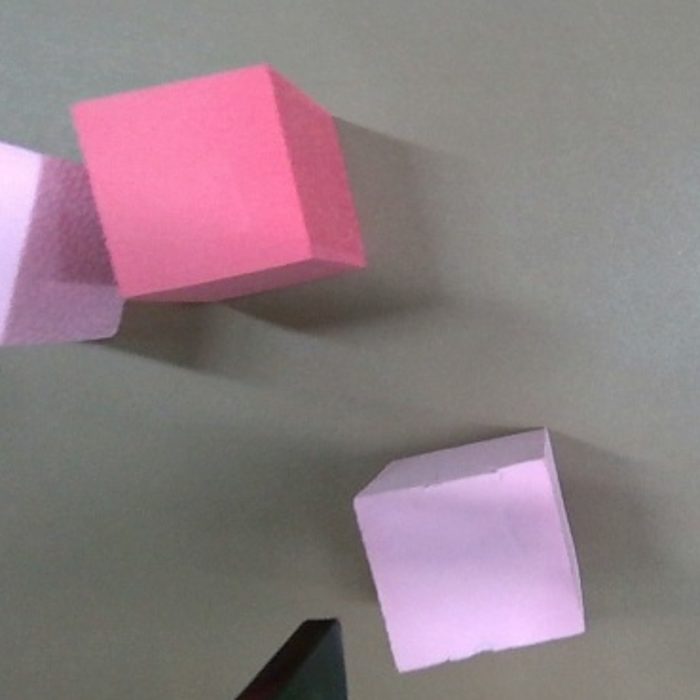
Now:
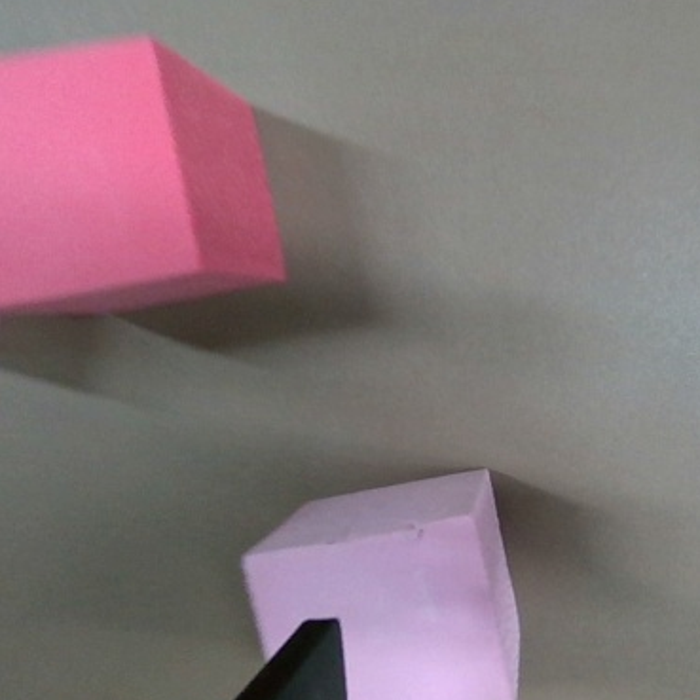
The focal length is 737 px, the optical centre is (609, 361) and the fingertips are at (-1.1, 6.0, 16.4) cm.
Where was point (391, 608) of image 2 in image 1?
[478, 540]
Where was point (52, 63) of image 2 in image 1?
[188, 91]
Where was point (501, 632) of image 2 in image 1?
[570, 561]
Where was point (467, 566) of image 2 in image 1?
[539, 504]
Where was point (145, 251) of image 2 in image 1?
[265, 244]
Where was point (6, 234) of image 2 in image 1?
[152, 233]
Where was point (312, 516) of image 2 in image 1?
[404, 468]
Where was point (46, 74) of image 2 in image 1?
[184, 100]
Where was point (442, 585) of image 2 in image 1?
[520, 520]
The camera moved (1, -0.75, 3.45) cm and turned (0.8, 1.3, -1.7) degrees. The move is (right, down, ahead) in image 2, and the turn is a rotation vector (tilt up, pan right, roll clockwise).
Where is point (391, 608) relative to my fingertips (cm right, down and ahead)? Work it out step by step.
Match in image 1: (478, 540)
Lens distortion: small
With the camera's turn undone = (478, 540) rotated by (-0.8, -1.3, 1.7) degrees = (455, 547)
Shift in x = 455 - 391 = 64 px
Pixels from centre = 455 - 609 = -154 px
Depth = (focal length · move right - pixels from centre · move ahead) / shift = (737 · 1 - (-154) · 3.45) / 64 = (737 - (-531.3)) / 64 = 1268.3 / 64 = 19.8 cm
Right of the camera = (x - centre x) · depth / focal length = (391 - 609) · 19.8 / 737 = -5.9 cm
Down from the camera = (y - centre y) · depth / focal length = (608 - 361) · 19.8 / 737 = 6.6 cm
Offset = (right, down, depth) - fingertips = (-5.9, 6.6, 19.8) - (-1.1, 6.0, 16.4) = (-4.8, 0.6, 3.4) cm
Is that point where the fingertips would close? no
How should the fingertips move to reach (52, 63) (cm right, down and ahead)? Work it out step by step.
Match in image 1: (188, 91)
Lens distortion: small
With the camera's turn undone = (188, 91) rotated by (-0.8, -1.3, 1.7) degrees = (176, 86)
Shift in x = 176 - 52 = 124 px
Pixels from centre = 176 - 609 = -433 px
Depth = (focal length · move right - pixels from centre · move ahead) / shift = (737 · 1 - (-433) · 3.45) / 124 = (737 - (-1493.85)) / 124 = 2230.85 / 124 = 18.0 cm
Right of the camera ≈ -13.8 cm
Down from the camera ≈ -7.4 cm
Offset = (right, down, depth) - fingertips = (-13.8, -7.4, 18.0) - (-1.1, 6.0, 16.4) = (-12.7, -13.4, 1.6) cm
Is that point where the fingertips would close? no
